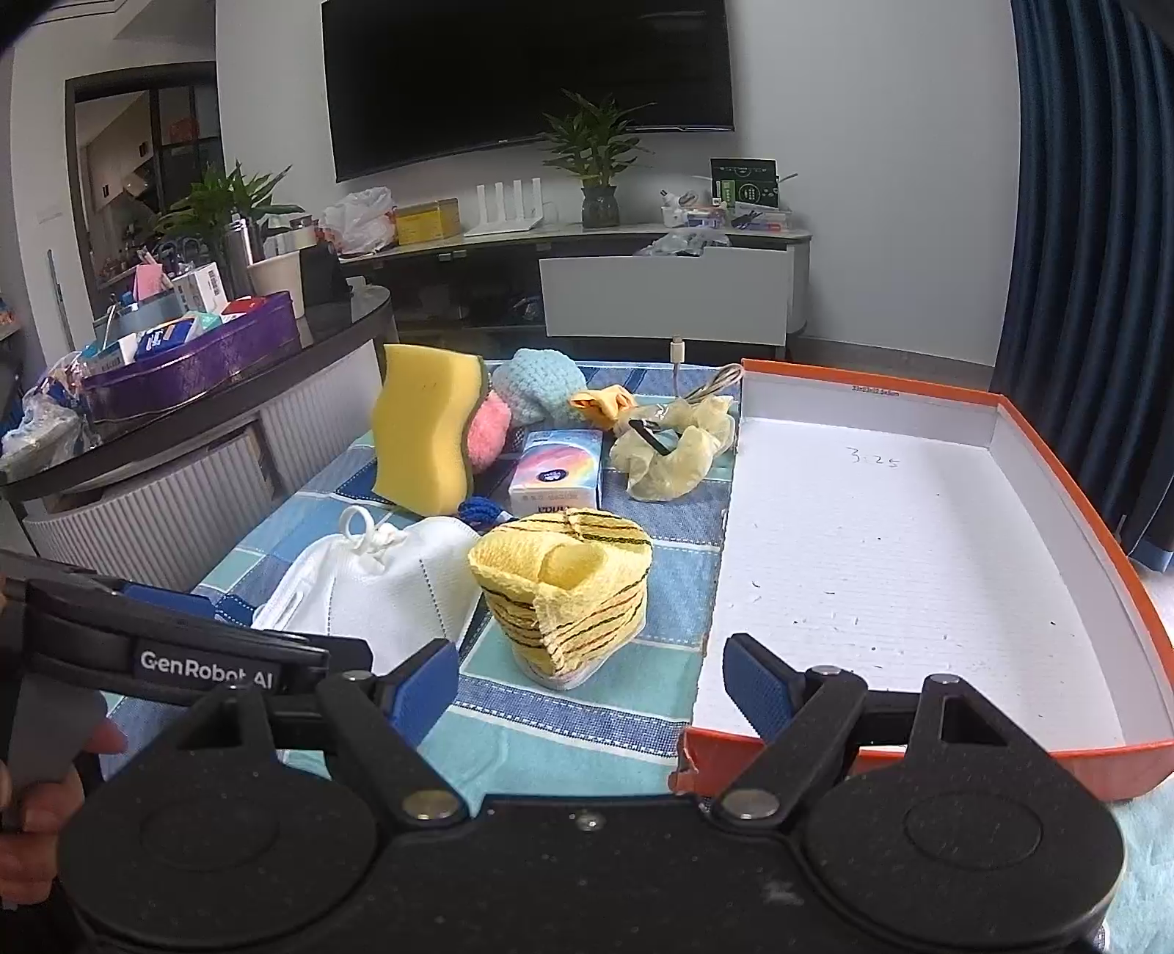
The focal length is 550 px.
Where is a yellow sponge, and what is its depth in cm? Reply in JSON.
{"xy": [434, 389], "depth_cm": 27.1}
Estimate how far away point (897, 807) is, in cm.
5.0
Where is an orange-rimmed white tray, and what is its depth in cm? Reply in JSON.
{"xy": [907, 534], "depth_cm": 25.3}
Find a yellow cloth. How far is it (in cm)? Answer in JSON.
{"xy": [564, 581], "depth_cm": 17.9}
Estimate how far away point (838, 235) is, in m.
1.257
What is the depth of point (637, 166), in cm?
127.7
